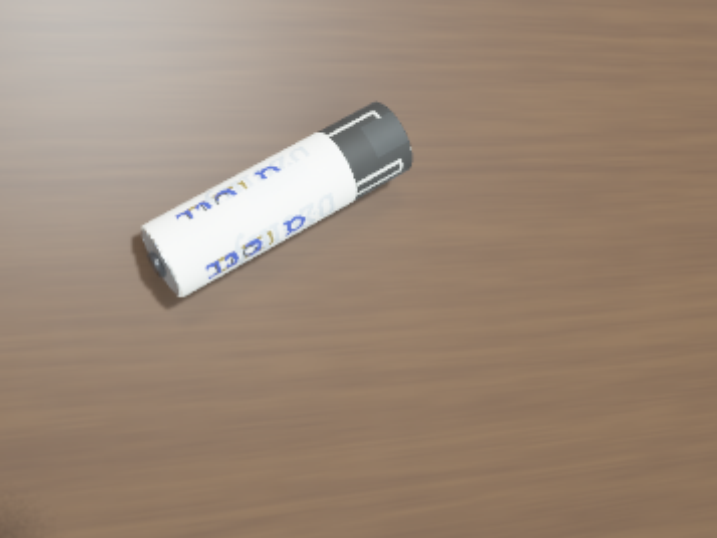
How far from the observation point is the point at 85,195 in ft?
0.567

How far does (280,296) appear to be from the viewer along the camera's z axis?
0.187m

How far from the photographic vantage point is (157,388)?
0.585 ft

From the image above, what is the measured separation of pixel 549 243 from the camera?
0.209 meters

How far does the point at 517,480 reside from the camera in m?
0.208

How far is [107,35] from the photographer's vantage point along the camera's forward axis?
0.569 ft

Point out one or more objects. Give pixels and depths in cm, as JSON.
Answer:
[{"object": "battery", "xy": [276, 197], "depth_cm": 17.1}]

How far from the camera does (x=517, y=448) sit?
208 mm
